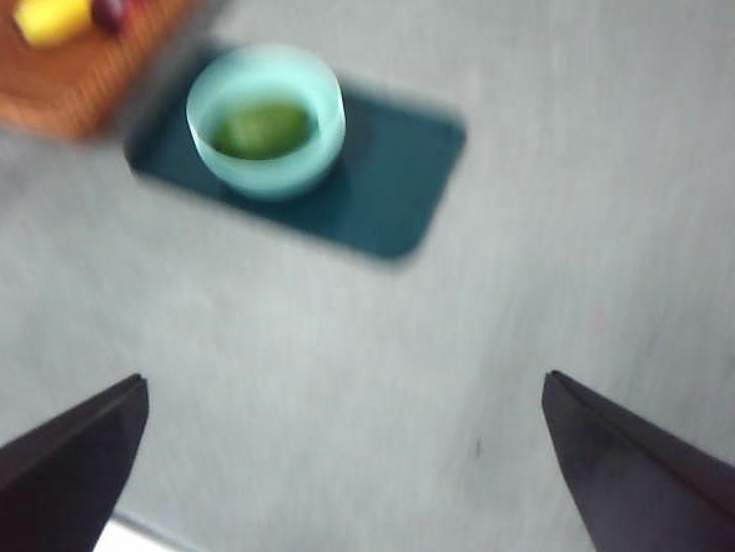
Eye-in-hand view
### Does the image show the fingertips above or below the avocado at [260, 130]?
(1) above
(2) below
2

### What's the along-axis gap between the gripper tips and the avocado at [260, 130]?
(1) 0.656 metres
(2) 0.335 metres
2

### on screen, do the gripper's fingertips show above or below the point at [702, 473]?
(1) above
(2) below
1

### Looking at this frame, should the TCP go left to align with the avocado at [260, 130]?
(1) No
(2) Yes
2

